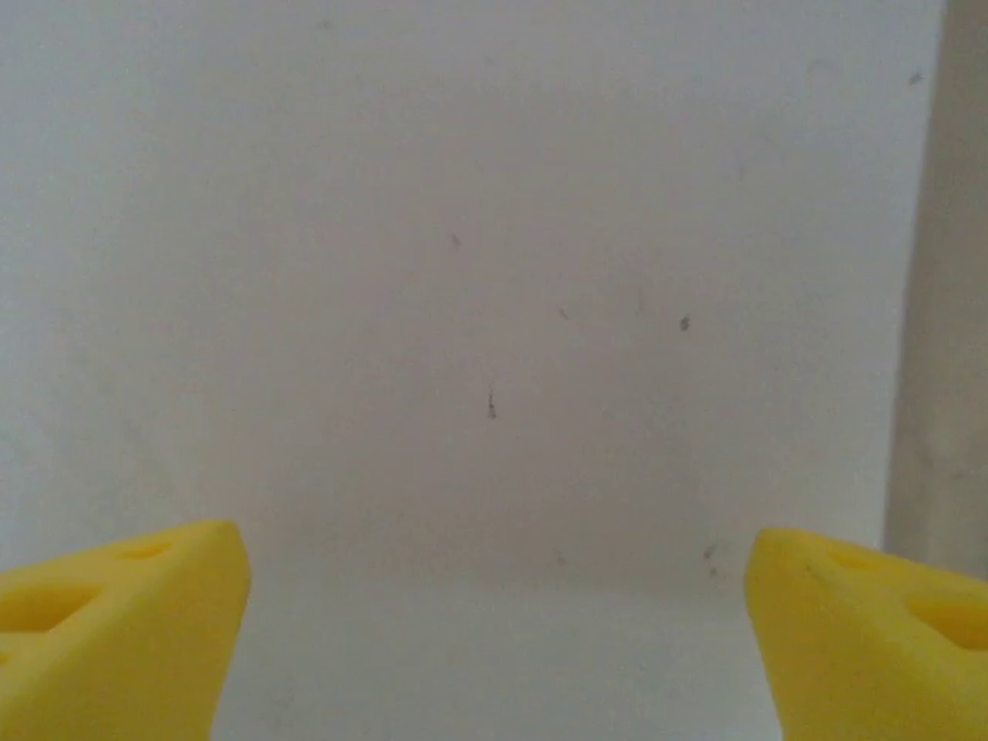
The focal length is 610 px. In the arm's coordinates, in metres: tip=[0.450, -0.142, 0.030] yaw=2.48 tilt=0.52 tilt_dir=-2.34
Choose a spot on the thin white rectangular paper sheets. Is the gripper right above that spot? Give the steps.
Thin white rectangular paper sheets: at (465, 278)
Where the gripper would land: (493, 532)
Offset right in the picture ≈ -0.006 m
Offset up in the picture ≈ 0.045 m
Picture right, in the arm's axes = (cos(yaw), sin(yaw)) = (cos(2.48), sin(2.48)) = (-0.789, 0.614)
Picture up, in the arm's axes = (-sin(yaw), cos(yaw)) = (-0.614, -0.789)
Move = offset right × picture right + offset up × picture up = -0.006 × (-0.789, 0.614) + 0.045 × (-0.614, -0.789) = (-0.023, -0.039) m
Target = tip + move = (0.450, -0.142) + (-0.023, -0.039) = (0.427, -0.181) m
Distance to move = √((-0.023)² + (-0.039)²) = 0.045 m
Lined up (within 0.02 m)? 0.045 ≥ 0.02, so no
